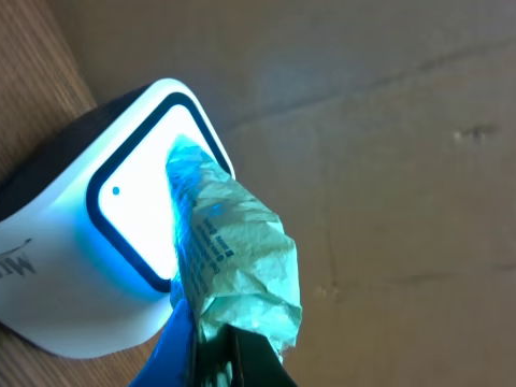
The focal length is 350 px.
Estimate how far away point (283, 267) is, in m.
0.091
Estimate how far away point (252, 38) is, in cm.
21.5
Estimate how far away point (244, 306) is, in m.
0.082
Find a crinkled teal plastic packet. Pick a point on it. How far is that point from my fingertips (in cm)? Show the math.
Where the fingertips would meet: pixel (223, 319), depth ~ 9.5 cm
Crinkled teal plastic packet: pixel (238, 278), depth ~ 8.4 cm
Ahead = object depth - fingertip depth = 8.4 - 9.5 = -1.1 cm
Right of the fingertips ~ 0.4 cm
Down from the fingertips ~ -1.4 cm
Distance = sqrt(ahead**2 + right**2 + down**2) = sqrt((-1.1)**2 + 0.4**2 + (-1.4)**2) = 1.8 cm
